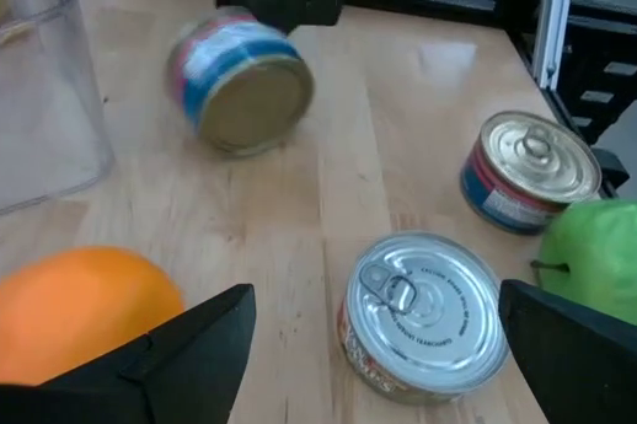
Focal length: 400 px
**Question:** From the wrist camera's view, which side of the green fruit @ (629, 250) faces toward the gripper: left or right?
**Answer:** Left.

**Question:** If the camera pans left, does the tuna can @ (422, 337) leave the frame earlier or later than whatever is at the centre right now?
**Answer:** Earlier.

**Question:** From the camera's perspective, should a hand pushing the orange @ (67, 309) sideways toward the gripper start on its right or left side?
**Answer:** Left.

**Question:** Trading the positions of the green fruit @ (629, 250) and the orange @ (67, 309), which of them, the green fruit @ (629, 250) or the orange @ (67, 309), moves to the left?
**Answer:** The green fruit.

**Question:** Would the orange @ (67, 309) lead if the orange @ (67, 309) and the green fruit @ (629, 250) got reeled in toward the camera together?
**Answer:** Yes.

**Question:** Which image half, right or left, should the arm drop a lid in so it shares a side with the tuna can @ (422, 337)?
**Answer:** Right.

